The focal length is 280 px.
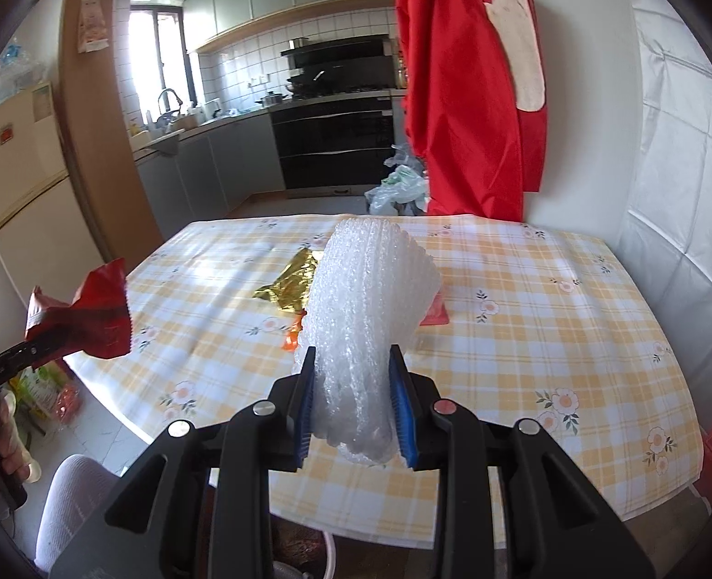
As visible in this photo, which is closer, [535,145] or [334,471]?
[334,471]

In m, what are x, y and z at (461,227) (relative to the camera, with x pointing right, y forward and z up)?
(0.222, 0.554, 0.130)

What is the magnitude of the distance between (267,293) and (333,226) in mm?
249

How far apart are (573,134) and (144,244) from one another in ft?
5.485

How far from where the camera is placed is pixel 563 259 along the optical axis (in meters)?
0.430

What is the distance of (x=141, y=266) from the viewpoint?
60.3 centimetres

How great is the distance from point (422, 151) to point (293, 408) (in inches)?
22.20

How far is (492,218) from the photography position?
55.7 centimetres

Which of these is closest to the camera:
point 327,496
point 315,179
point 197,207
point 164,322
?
point 327,496

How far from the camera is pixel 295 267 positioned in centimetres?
46.5

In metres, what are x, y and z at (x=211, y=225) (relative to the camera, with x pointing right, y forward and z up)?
(-0.425, 0.739, 0.189)

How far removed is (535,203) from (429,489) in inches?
22.75

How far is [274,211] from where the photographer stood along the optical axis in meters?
1.959

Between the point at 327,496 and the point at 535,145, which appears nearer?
the point at 327,496

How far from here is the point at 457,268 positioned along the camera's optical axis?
0.452m

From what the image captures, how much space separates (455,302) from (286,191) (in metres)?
2.035

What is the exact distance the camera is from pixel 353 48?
5.377 feet

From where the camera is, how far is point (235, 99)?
2125 mm

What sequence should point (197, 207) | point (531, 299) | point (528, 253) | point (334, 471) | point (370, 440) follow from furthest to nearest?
point (197, 207) → point (528, 253) → point (531, 299) → point (334, 471) → point (370, 440)

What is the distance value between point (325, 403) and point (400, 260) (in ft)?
0.234

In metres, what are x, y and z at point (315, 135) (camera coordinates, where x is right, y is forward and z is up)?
(-0.290, 1.795, 1.099)

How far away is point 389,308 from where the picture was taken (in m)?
0.110

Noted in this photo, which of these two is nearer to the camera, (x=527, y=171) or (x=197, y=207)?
(x=527, y=171)
